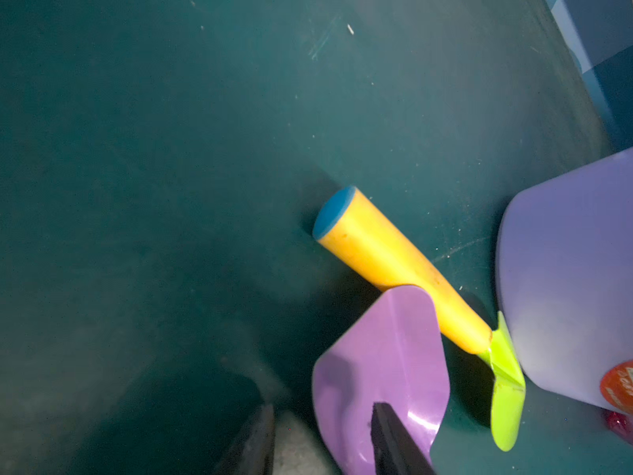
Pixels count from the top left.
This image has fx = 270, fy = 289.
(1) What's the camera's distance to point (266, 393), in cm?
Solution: 9.1 cm
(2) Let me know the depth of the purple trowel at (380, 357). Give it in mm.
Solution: 96 mm
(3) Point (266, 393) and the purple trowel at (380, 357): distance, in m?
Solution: 0.043 m
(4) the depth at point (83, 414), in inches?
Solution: 2.6 in
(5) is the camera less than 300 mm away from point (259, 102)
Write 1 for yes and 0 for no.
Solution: 1
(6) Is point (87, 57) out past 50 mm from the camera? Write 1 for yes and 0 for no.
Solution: 1
